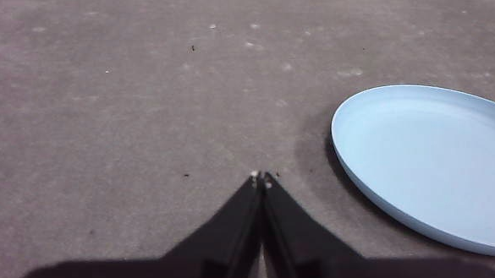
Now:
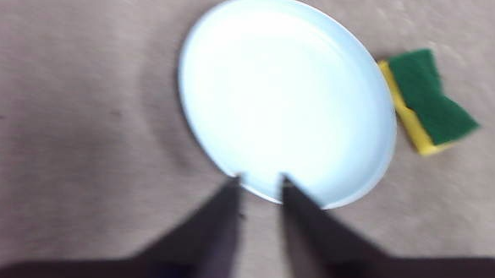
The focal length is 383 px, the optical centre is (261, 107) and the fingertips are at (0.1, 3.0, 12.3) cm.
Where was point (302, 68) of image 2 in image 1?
[456, 140]
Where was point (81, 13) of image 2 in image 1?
[245, 113]
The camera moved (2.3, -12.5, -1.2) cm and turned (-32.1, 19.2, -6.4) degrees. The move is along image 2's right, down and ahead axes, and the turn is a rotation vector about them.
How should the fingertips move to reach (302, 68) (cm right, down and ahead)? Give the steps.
In image 1: (456, 140)
Lens distortion: small
Without the rotation = (456, 140) rotated by (32.1, -19.2, 6.4) degrees = (329, -67)
Shift in y = -67 - 68 = -135 px
Pixels from centre = -67 - 107 = -174 px
Depth = (focal length * move down - pixels from centre * move ahead) / shift = (383 * (-12.5) - (-174) * (-1.2)) / (-135) = (-4787.5 - 208.8) / (-135) = -4996.3 / (-135) = 37.0 cm
Right of the camera = (x - centre x) * depth / focal length = (302 - 261) * 37.0 / 383 = 4.0 cm
Down from the camera = (y - centre y) * depth / focal length = (68 - 107) * 37.0 / 383 = -3.8 cm
From the fingertips = (right, down, depth) - fingertips = (4.0, -3.8, 37.0) - (0.1, 3.0, 12.3) = (3.9, -6.8, 24.7) cm
Between the fingers? no
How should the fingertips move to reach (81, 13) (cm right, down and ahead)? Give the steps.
In image 1: (245, 113)
Lens distortion: small
Without the rotation = (245, 113) rotated by (32.1, -19.2, 6.4) degrees = (104, -148)
Shift in y = -148 - 13 = -161 px
Pixels from centre = -148 - 107 = -255 px
Depth = (focal length * move down - pixels from centre * move ahead) / shift = (383 * (-12.5) - (-255) * (-1.2)) / (-161) = (-4787.5 - 306) / (-161) = -5093.5 / (-161) = 31.6 cm
Right of the camera: about -14.7 cm
Down from the camera: about -7.8 cm
From the fingertips = (right, down, depth) - fingertips = (-14.7, -7.8, 31.6) - (0.1, 3.0, 12.3) = (-14.8, -10.8, 19.3) cm
Between the fingers? no
